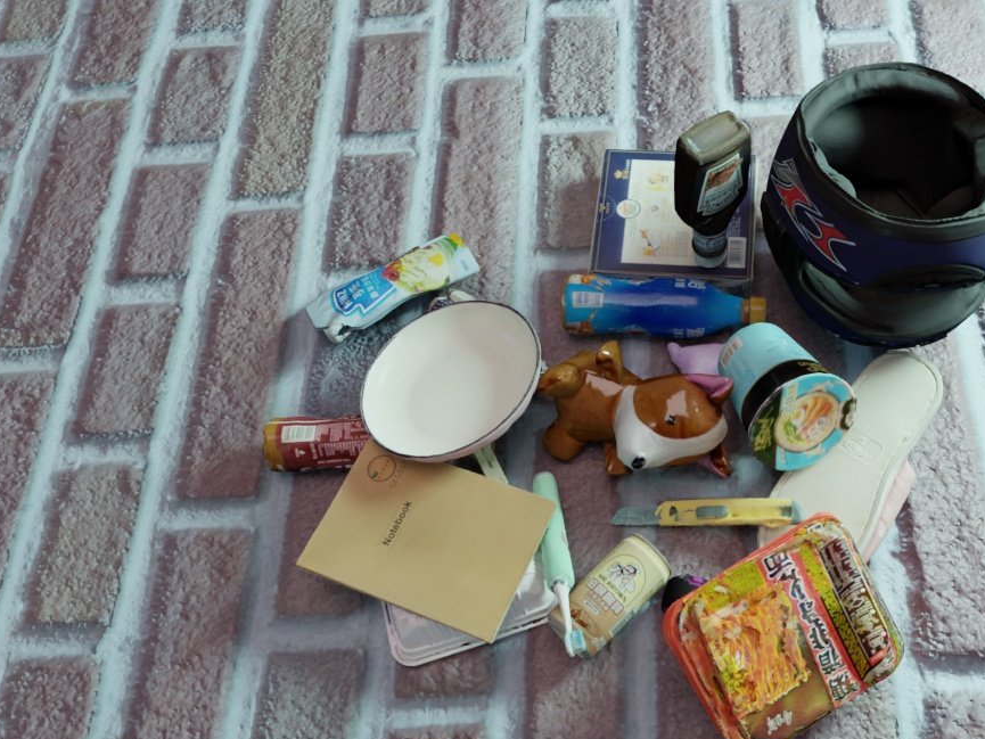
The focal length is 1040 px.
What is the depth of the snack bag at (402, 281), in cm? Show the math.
Edge pixels: (314, 326), (469, 247)
True size ≈ 19.4 cm
Size in pixels = √((469 - 314)² + (326 - 247)²) = 174 px
Distance = focal length · true size / size in pixels = 1040 · 19.4 / 174 = 116.0 cm
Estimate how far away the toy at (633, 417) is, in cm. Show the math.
Edge pixels: (536, 392), (730, 392)
True size ≈ 19.2 cm
Size in pixels = 730 - 536 = 194 px
Distance = focal length · true size / size in pixels = 1040 · 19.2 / 194 = 102.9 cm
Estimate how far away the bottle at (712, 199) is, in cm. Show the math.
Edge pixels: (714, 115), (708, 268)
True size ≈ 15.5 cm
Size in pixels = √((714 - 708)² + (268 - 115)²) = 153 px
Distance = focal length · true size / size in pixels = 1040 · 15.5 / 153 = 105.4 cm
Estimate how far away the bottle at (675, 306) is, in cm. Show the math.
Edge pixels: (561, 304), (766, 312)
True size ≈ 22.2 cm
Size in pixels = √((766 - 561)² + (312 - 304)²) = 205 px
Distance = focal length · true size / size in pixels = 1040 · 22.2 / 205 = 112.6 cm
